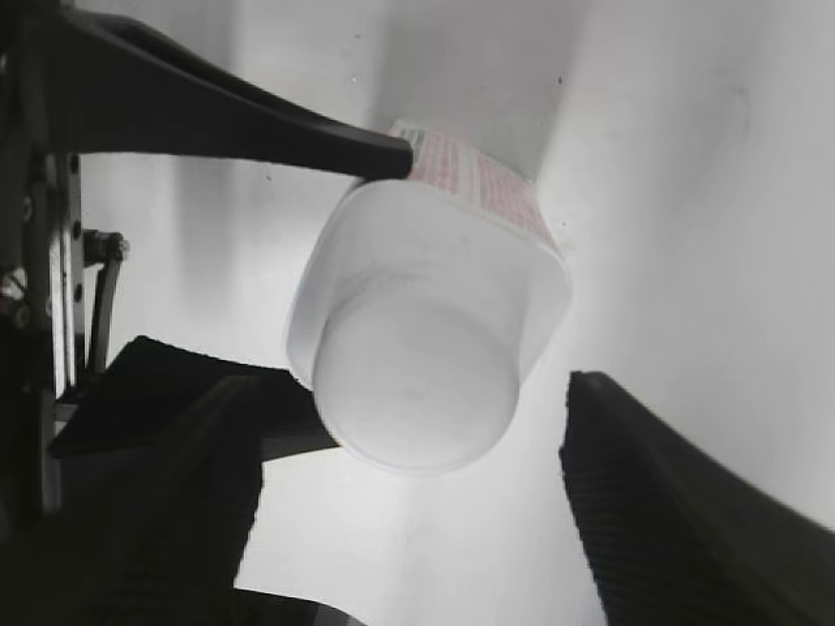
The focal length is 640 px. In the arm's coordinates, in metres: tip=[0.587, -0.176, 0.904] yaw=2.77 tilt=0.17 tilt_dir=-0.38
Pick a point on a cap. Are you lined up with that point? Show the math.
Cap: at (418, 372)
Going straight down, the gripper lands at: (414, 423)
Gap right in the picture ≈ 0.001 m
Gap up in the picture ≈ 0.012 m
Picture right, in the arm's axes = (cos(yaw), sin(yaw)) = (cos(2.77), sin(2.77)) = (-0.932, 0.363)
Picture up, in the arm's axes = (-sin(yaw), cos(yaw)) = (-0.363, -0.932)
Move = gap right × picture right + gap up × picture up = 0.001 × (-0.932, 0.363) + 0.012 × (-0.363, -0.932) = (-0.005, -0.011) m
New position = tip + move = (0.587, -0.176) + (-0.005, -0.011) = (0.582, -0.187) m
Distance to move = √((-0.005)² + (-0.011)²) = 0.012 m
Lined up (within 0.02 m)? 0.012 < 0.02, so yes
